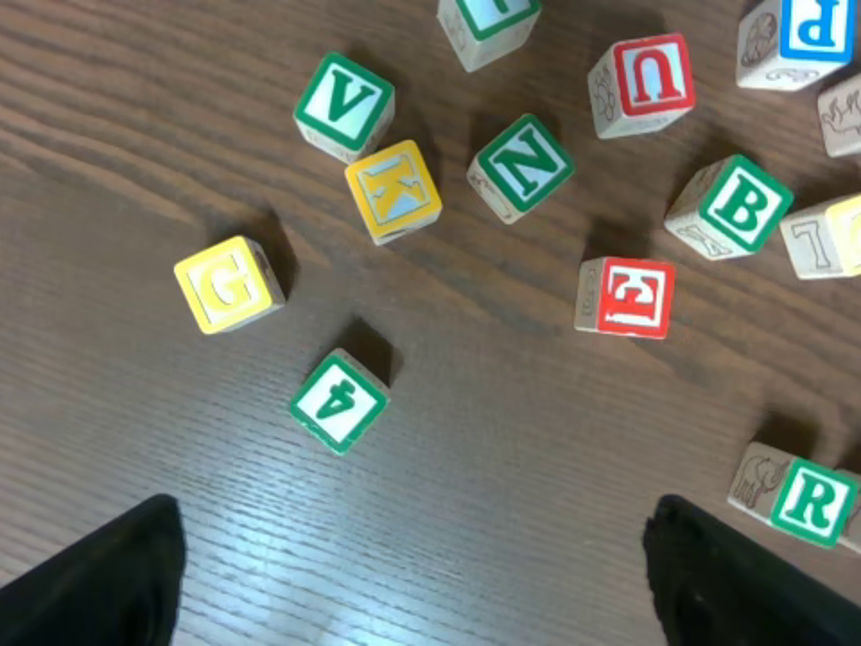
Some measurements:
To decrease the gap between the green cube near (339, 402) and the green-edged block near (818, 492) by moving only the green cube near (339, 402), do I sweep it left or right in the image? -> right
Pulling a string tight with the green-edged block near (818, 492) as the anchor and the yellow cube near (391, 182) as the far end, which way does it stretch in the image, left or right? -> left
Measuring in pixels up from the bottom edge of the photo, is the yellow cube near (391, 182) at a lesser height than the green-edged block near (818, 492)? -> no
